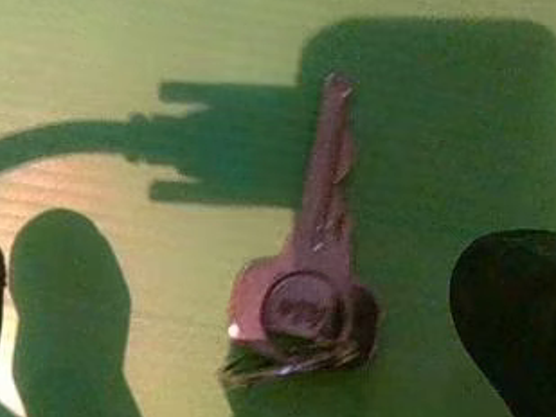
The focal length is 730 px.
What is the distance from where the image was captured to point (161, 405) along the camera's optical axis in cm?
11.6

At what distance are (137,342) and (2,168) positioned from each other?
0.04m

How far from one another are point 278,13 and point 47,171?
0.163ft

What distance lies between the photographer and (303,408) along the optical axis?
11.9 centimetres

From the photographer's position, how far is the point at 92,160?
0.402 ft

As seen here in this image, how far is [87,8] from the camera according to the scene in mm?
128

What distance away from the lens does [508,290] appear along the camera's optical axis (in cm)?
9.5

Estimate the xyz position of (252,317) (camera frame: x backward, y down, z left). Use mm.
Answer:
(-119, 18, 4)

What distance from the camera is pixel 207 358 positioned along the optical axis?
11.8 cm

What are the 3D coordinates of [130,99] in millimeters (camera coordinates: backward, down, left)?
(-126, -19, 26)

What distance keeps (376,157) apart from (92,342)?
57mm

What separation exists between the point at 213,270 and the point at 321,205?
0.82 inches

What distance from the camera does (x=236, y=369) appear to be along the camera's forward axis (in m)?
0.12

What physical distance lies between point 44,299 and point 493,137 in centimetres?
8.2

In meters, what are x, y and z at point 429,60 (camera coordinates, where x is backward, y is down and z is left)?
(-0.135, -0.026, -0.026)

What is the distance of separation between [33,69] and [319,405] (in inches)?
2.94

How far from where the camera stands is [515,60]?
137 millimetres

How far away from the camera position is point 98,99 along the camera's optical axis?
125 mm
